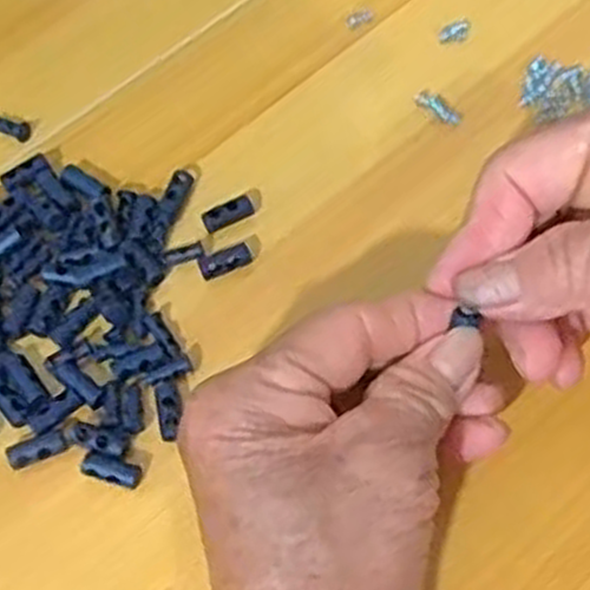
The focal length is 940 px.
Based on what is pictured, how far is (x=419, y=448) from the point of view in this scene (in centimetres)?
23.2

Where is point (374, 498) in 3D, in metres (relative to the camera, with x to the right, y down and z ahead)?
(0.019, 0.049, 0.221)

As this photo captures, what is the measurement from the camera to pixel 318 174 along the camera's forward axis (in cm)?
34.7

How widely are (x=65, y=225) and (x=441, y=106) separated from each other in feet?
0.474

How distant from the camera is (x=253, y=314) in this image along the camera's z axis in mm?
324

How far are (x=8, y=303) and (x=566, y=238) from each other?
0.598ft

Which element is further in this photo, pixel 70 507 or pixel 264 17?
pixel 264 17

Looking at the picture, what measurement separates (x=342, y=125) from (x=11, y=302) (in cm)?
13.5

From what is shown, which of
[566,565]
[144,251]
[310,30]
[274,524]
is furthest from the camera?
[310,30]

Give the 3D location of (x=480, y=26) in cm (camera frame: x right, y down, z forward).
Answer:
(7.3, -10.5, 37.6)

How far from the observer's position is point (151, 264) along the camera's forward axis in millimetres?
325

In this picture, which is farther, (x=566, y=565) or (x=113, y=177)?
(x=113, y=177)

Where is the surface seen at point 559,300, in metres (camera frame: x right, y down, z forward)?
(0.073, 0.001, 0.258)

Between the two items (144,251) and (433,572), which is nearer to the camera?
(433,572)

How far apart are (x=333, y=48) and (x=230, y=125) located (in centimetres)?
5.2

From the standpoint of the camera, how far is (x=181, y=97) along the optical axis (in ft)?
1.197

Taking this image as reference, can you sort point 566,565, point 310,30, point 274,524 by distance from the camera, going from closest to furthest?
point 274,524, point 566,565, point 310,30

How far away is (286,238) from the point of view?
337mm

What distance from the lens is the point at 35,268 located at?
32.5 centimetres

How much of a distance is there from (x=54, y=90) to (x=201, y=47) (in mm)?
58

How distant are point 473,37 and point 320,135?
0.076 meters

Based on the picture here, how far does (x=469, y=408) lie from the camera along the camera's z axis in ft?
0.889

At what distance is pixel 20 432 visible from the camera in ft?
0.980
